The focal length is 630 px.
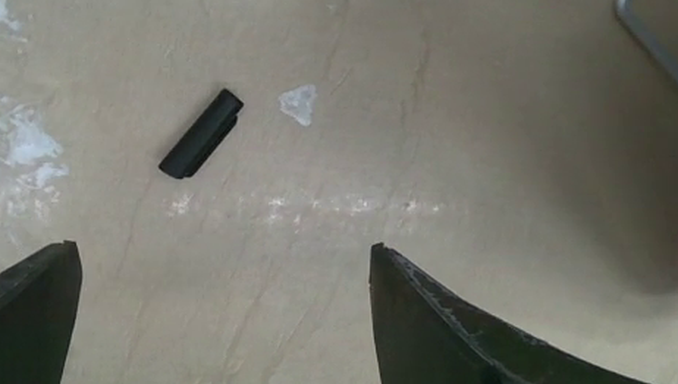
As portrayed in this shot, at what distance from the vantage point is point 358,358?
1.029ft

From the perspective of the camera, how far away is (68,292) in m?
0.13

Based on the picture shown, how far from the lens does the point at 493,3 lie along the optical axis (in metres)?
0.28

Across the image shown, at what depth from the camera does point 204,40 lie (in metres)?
0.24

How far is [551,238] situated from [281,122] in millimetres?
149

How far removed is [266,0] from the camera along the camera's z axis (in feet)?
0.81

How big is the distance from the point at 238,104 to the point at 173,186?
0.04m

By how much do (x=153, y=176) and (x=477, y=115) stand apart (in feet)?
0.48

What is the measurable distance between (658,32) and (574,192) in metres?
0.08

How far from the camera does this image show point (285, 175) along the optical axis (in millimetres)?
273

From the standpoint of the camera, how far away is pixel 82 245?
0.26m

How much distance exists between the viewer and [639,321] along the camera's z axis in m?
0.36

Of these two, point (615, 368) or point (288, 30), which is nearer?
point (288, 30)

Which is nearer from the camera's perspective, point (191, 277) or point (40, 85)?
point (40, 85)

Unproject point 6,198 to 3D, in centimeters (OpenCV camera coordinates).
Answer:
(-13.4, 0.3, 24.0)

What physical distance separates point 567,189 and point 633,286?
0.07m

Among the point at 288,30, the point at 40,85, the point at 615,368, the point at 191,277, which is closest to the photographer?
the point at 40,85

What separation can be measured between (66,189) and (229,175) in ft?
0.22

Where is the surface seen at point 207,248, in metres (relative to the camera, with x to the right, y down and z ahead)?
(-0.058, 0.025, 0.272)

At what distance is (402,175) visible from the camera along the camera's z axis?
11.38 inches

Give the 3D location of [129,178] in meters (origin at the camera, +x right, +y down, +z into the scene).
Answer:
(-0.087, -0.006, 0.253)

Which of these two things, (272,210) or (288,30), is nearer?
(288,30)

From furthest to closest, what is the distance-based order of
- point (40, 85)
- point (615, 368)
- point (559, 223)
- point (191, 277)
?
point (615, 368)
point (559, 223)
point (191, 277)
point (40, 85)
